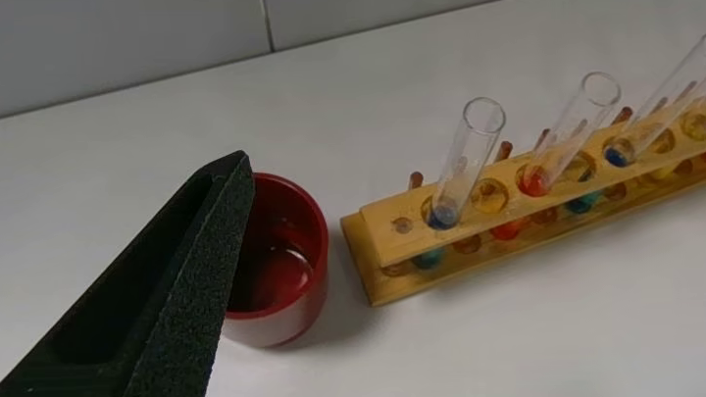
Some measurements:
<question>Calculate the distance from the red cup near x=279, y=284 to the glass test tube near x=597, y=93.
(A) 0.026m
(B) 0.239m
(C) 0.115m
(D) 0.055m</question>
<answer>B</answer>
